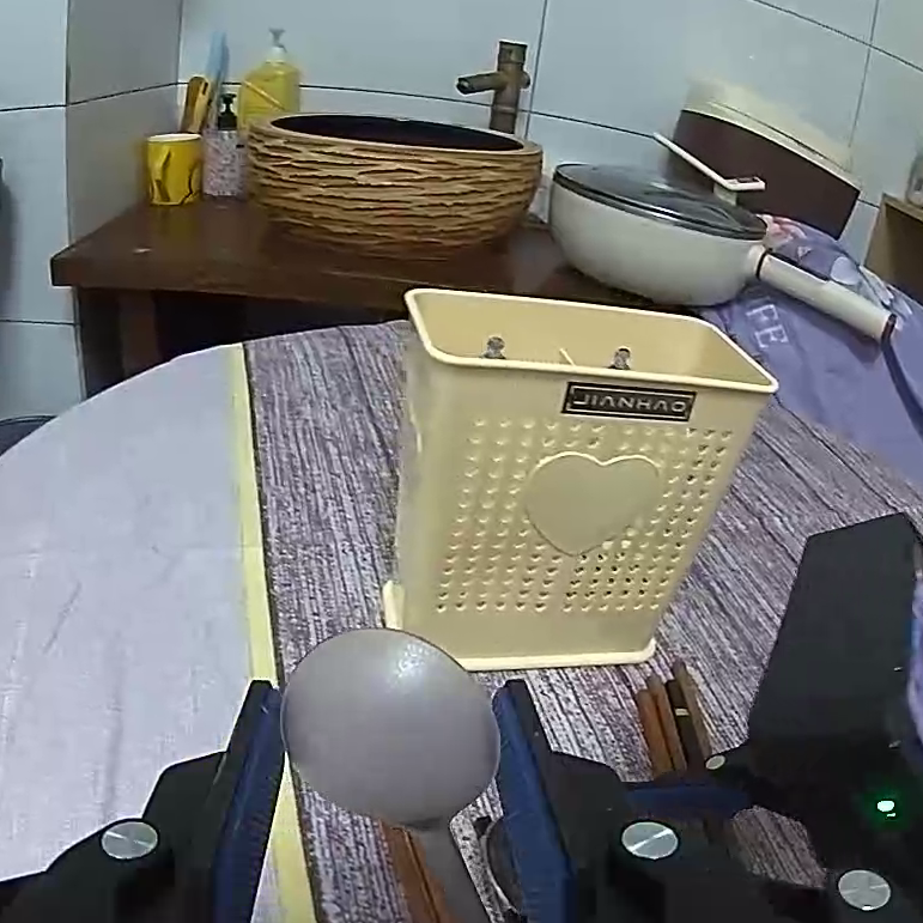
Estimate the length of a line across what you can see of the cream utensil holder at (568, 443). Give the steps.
True size ≈ 16.7 cm
Opposite edges: (561, 664), (594, 305)
Size in pixels = √((594 − 561)² + (664 − 305)²) = 361 px
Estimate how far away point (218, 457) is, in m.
0.45
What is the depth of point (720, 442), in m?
0.27
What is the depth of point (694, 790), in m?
0.22
